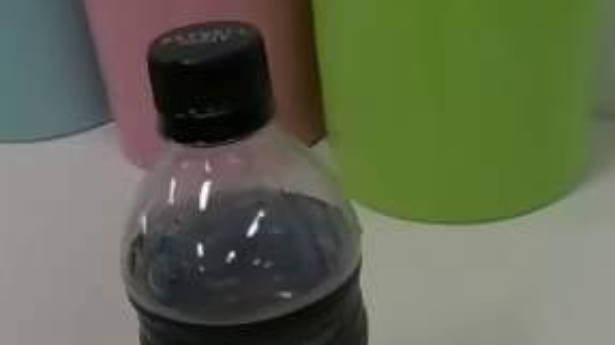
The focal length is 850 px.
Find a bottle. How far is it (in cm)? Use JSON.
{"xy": [241, 273], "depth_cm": 21.7}
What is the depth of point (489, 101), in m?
0.42
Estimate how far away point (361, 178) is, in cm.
47.9
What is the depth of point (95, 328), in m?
0.42
